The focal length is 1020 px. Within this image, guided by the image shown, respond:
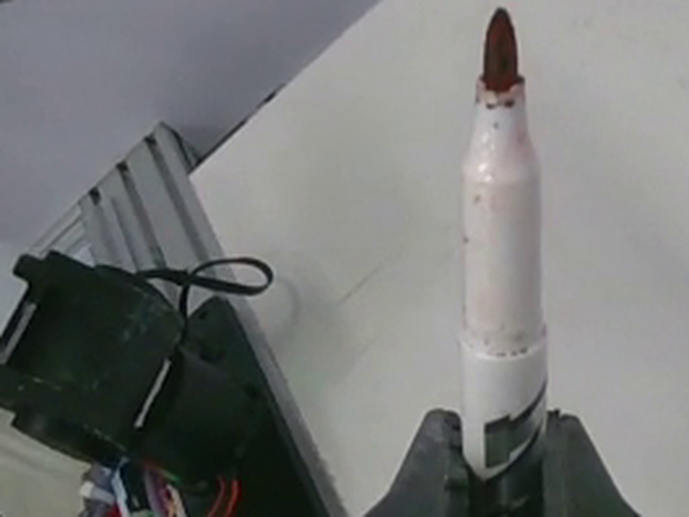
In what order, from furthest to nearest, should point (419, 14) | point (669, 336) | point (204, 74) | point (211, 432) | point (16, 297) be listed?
point (204, 74), point (419, 14), point (211, 432), point (16, 297), point (669, 336)

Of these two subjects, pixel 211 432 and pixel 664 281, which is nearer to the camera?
pixel 664 281

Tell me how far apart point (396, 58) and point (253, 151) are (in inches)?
4.66

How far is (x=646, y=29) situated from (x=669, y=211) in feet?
0.42

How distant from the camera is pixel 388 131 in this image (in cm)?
62.9

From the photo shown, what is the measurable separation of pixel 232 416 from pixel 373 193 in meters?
0.16

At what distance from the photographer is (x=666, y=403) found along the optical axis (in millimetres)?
412

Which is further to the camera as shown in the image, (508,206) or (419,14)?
(419,14)

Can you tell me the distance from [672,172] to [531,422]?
0.39 m

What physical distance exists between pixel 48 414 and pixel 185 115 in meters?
0.39

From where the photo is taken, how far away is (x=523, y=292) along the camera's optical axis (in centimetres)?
10.5

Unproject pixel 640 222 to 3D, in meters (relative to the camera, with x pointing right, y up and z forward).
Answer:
(0.141, 0.018, 0.472)

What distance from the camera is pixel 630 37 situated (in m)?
0.54

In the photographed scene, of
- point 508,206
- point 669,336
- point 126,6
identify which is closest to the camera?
point 508,206

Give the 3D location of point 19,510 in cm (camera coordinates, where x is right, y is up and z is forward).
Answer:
(-22.1, -17.5, 73.4)

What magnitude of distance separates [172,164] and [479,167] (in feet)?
2.24

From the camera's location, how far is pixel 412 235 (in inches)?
22.32

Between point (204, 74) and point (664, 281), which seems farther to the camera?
point (204, 74)

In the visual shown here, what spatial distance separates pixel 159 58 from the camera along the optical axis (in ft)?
2.54

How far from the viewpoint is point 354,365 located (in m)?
0.54

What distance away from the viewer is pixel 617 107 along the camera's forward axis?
0.52 meters

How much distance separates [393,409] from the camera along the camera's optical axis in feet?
1.67

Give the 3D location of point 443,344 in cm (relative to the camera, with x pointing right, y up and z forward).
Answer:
(5.0, -4.3, 50.9)
